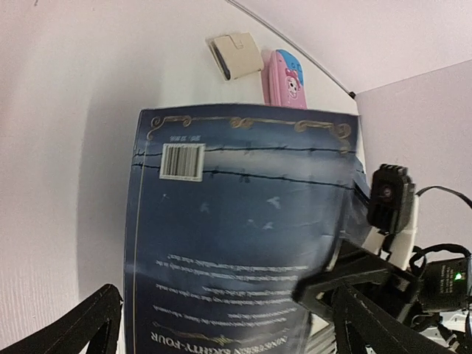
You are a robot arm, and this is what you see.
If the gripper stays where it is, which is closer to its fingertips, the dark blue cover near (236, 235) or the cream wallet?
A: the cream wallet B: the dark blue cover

B

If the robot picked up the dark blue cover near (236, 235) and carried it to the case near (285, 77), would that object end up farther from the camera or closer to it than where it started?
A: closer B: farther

B

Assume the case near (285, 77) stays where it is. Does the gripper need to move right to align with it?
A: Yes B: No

A

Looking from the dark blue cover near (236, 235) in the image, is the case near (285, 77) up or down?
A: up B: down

A

